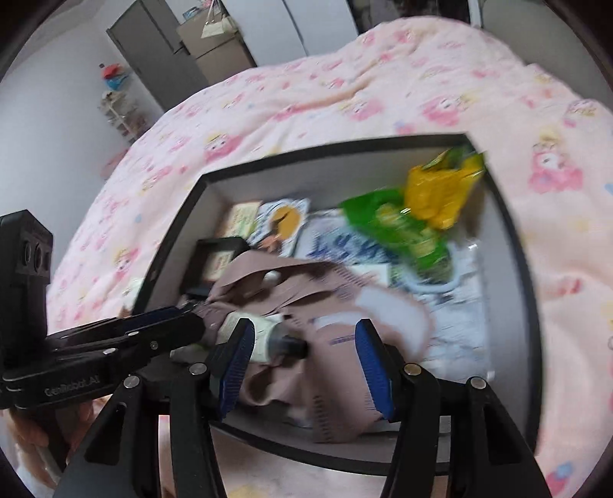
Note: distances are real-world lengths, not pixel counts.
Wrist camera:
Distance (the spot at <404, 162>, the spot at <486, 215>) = 9.0 cm
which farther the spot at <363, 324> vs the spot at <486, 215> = The spot at <486, 215>
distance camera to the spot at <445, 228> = 15.5 cm
